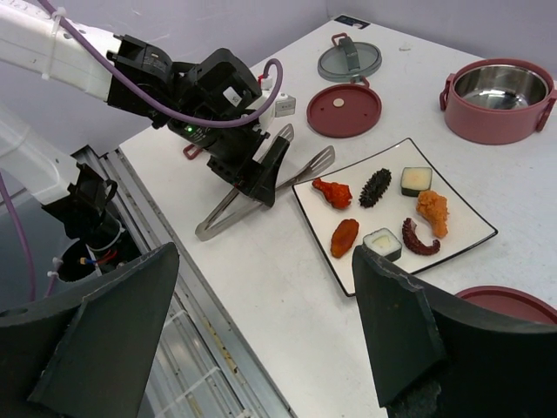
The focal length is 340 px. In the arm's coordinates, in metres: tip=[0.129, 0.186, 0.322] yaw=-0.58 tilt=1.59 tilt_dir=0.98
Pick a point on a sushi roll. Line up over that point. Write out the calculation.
Sushi roll: at (379, 241)
Going straight down, the gripper lands at: (332, 402)
Gap right in the picture: about 0.085 m
Gap up in the picture: about 0.182 m
Picture right, in the arm's axes = (cos(yaw), sin(yaw)) = (cos(-0.58), sin(-0.58)) = (0.836, -0.548)
Picture up, in the arm's axes = (-sin(yaw), cos(yaw)) = (0.548, 0.836)
Move = gap right * picture right + gap up * picture up = 0.085 * (0.836, -0.548) + 0.182 * (0.548, 0.836) = (0.171, 0.106) m
Goal = tip + move = (0.129, 0.186) + (0.171, 0.106) = (0.300, 0.292) m
Distance to move = sqrt(0.171^2 + 0.106^2) = 0.201 m
Lined up before moving (within 0.02 m)? 0.201 >= 0.02, so no
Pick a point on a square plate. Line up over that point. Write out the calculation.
Square plate: at (471, 230)
Going straight down, the gripper lands at: (332, 402)
Gap right in the picture: about 0.213 m
Gap up in the picture: about 0.203 m
Picture right, in the arm's axes = (cos(yaw), sin(yaw)) = (cos(-0.58), sin(-0.58)) = (0.836, -0.548)
Picture up, in the arm's axes = (-sin(yaw), cos(yaw)) = (0.548, 0.836)
Move = gap right * picture right + gap up * picture up = 0.213 * (0.836, -0.548) + 0.203 * (0.548, 0.836) = (0.289, 0.053) m
Goal = tip + move = (0.129, 0.186) + (0.289, 0.053) = (0.418, 0.239) m
Distance to move = sqrt(0.289^2 + 0.053^2) = 0.294 m
Lined up before moving (within 0.02 m)? 0.294 >= 0.02, so no
